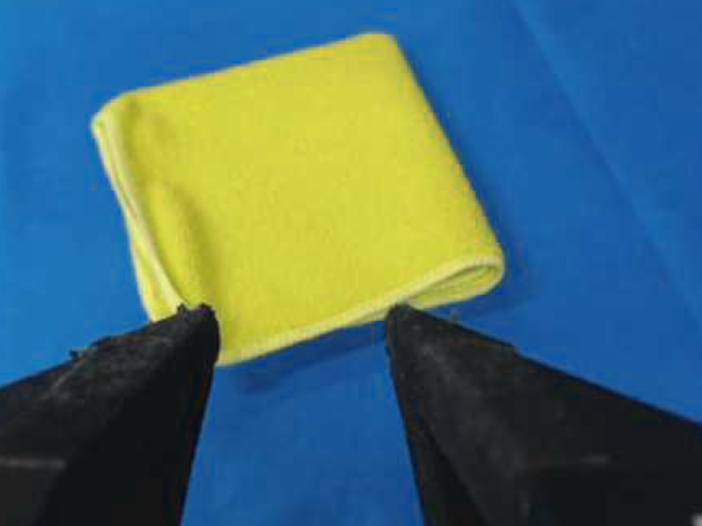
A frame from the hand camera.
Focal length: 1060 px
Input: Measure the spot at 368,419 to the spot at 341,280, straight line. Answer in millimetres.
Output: Somewhere around 56 millimetres.
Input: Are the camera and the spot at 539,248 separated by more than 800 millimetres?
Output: no
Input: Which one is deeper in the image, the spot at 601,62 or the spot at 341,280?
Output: The spot at 601,62 lies farther out.
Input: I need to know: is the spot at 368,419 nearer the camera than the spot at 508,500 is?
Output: no
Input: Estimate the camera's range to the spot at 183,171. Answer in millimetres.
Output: Close to 450 millimetres.
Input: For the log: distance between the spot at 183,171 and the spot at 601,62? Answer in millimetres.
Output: 202 millimetres
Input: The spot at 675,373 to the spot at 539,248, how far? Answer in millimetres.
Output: Close to 75 millimetres.
